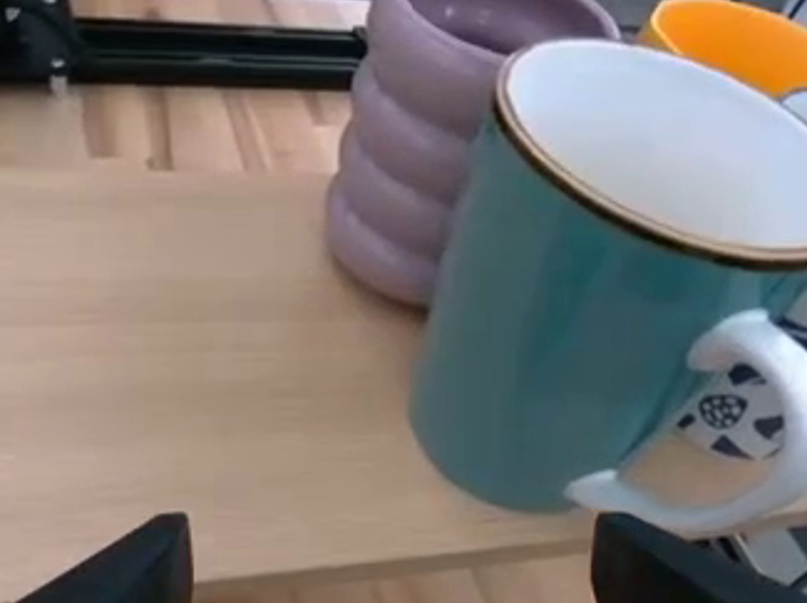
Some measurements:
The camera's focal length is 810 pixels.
<question>If the ribbed purple mug at column 425, row 125 and the teal-and-white mug at column 594, row 301 are sorted by x with reverse=True, which ends up last, the teal-and-white mug at column 594, row 301 or the ribbed purple mug at column 425, row 125?</question>
<answer>The ribbed purple mug</answer>
<question>Does the teal-and-white mug at column 594, row 301 lie within pixel columns width / 2 to width?</question>
<answer>Yes</answer>
